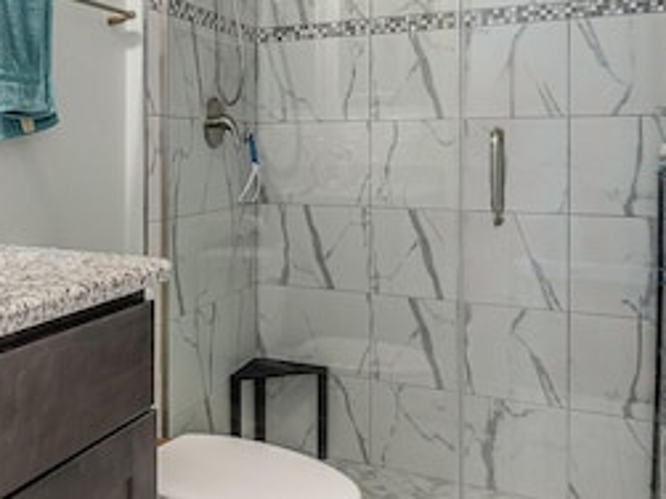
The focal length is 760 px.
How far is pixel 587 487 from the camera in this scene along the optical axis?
2.44 meters

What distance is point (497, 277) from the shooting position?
233 centimetres

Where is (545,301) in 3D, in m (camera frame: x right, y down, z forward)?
(0.54, 0.13, 2.35)

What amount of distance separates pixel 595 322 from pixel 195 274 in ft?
3.59

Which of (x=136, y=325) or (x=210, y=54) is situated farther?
(x=210, y=54)

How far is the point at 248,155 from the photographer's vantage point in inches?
93.5

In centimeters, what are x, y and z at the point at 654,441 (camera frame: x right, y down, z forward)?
(80, 49, 238)

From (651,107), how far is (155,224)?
4.46 ft

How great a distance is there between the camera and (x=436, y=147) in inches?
89.4

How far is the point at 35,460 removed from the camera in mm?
787

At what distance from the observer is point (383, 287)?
7.89ft

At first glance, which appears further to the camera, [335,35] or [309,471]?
[335,35]

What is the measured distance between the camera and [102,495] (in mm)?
918

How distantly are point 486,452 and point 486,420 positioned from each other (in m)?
0.09

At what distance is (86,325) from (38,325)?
0.25 feet

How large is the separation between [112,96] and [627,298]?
1481 mm

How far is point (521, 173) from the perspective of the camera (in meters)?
2.28

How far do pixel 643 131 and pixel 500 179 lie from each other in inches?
14.9

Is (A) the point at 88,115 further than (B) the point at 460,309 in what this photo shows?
No

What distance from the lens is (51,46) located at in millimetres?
1556

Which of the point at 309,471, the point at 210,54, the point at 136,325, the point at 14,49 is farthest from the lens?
the point at 210,54

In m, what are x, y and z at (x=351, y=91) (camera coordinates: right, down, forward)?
(0.04, -0.47, 2.32)

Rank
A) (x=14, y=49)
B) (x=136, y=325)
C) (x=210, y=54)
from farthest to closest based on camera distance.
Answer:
(x=210, y=54), (x=14, y=49), (x=136, y=325)
